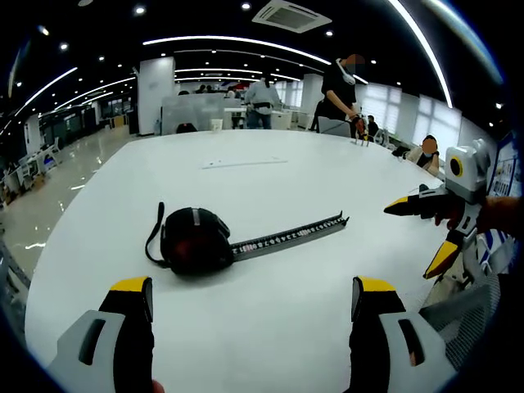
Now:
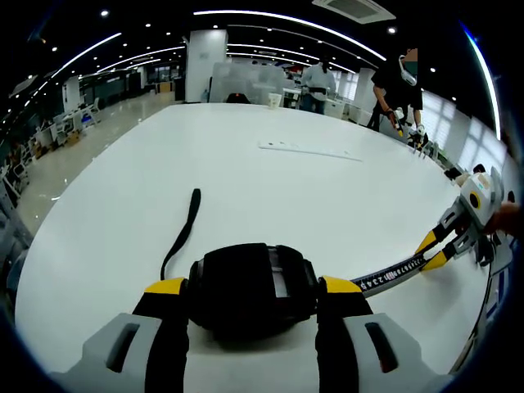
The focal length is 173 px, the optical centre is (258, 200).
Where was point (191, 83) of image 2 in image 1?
[144, 115]
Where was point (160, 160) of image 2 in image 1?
[130, 189]
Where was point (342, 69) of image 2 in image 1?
[287, 78]
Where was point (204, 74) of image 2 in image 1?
[154, 104]
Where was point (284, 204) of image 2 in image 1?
[220, 203]
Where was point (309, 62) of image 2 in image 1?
[255, 77]
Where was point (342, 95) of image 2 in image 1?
[289, 104]
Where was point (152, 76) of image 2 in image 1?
[106, 110]
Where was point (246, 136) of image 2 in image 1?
[193, 161]
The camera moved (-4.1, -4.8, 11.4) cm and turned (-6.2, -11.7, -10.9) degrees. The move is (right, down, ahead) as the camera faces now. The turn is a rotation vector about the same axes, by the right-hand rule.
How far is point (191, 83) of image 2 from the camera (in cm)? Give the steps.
Match in image 1: (144, 115)
Lens distortion: too large to triangulate
Depth by eye ≈ 376.4 cm
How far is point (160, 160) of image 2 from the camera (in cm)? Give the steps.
Match in image 1: (130, 189)
Lens distortion: too large to triangulate
Depth by eye ≈ 32.5 cm
